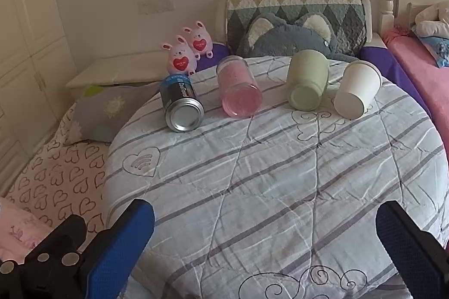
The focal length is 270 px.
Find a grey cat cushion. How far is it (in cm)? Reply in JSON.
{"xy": [269, 35], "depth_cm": 112.1}
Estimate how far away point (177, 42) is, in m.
0.940
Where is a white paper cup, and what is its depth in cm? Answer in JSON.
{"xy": [363, 80], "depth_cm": 42.1}
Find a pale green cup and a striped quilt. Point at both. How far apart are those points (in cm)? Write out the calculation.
Pale green cup: at (308, 70), depth ≈ 45.0 cm
Striped quilt: at (264, 255), depth ≈ 25.0 cm
Difference across the image ≈ 24.1 cm
Depth difference = 45.0 - 25.0 = 20.0 cm
Total distance = sqrt(difference across the image^2 + depth difference^2) = sqrt(24.1^2 + 20.0^2) = 31.3 cm
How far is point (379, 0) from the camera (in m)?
1.221
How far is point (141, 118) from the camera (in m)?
0.485
